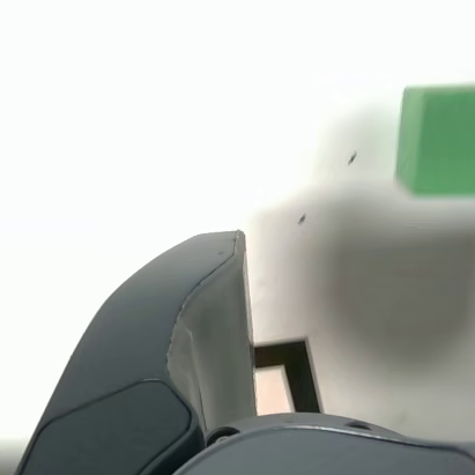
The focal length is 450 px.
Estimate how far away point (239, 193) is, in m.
0.230
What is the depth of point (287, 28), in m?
0.196
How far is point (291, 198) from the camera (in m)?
0.228
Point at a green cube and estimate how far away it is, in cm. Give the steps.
Location: (464, 133)
Edges: (466, 86), (466, 194)
Apparent size = 194 − 86 = 108 px
True size ≈ 4.1 cm
Distance = focal length × true size ÷ apparent size = 450 × 4.1 ÷ 108 = 17.1 cm
